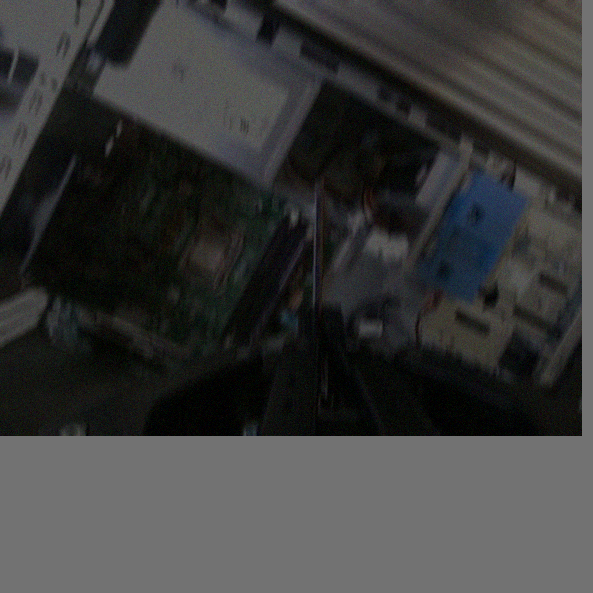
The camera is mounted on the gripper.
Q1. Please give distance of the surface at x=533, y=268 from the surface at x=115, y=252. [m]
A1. 0.383

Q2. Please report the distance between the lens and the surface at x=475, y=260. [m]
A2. 0.244

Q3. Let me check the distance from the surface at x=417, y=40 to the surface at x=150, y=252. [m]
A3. 0.366

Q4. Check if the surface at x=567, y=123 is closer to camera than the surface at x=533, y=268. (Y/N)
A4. N

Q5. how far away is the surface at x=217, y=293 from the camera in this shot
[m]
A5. 0.392

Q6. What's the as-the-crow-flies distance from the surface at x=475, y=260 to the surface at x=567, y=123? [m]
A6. 0.277

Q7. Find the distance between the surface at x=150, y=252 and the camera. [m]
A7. 0.383

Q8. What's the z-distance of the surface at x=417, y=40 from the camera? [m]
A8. 0.382

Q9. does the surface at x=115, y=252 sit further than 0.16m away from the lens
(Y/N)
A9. Y

